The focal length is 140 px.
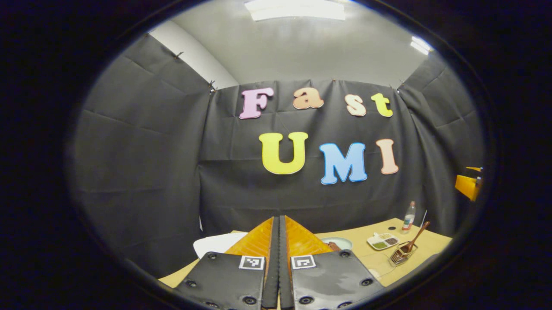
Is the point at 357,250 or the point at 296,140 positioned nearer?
the point at 357,250

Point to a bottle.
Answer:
[408, 216]

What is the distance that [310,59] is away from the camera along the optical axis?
6.108 ft

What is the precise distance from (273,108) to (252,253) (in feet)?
3.81

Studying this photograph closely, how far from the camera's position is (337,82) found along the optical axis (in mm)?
1022

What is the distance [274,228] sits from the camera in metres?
0.11

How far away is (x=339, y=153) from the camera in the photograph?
91.1cm

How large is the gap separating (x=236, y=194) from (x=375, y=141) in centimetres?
115.3

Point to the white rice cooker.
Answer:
[215, 243]

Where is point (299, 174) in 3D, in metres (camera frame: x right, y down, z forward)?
(0.159, 0.125, 0.941)

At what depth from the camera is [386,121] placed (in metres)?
0.84

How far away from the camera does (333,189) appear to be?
0.88 meters

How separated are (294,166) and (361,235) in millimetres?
712

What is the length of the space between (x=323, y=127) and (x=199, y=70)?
7.105 ft

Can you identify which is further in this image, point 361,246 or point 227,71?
point 227,71

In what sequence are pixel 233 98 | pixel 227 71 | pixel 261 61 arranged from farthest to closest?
pixel 227 71 → pixel 261 61 → pixel 233 98

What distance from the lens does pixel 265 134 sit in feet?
3.39

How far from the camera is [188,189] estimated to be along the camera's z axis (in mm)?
876

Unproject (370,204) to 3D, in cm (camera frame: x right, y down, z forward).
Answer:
(66.8, 37.6, 76.5)
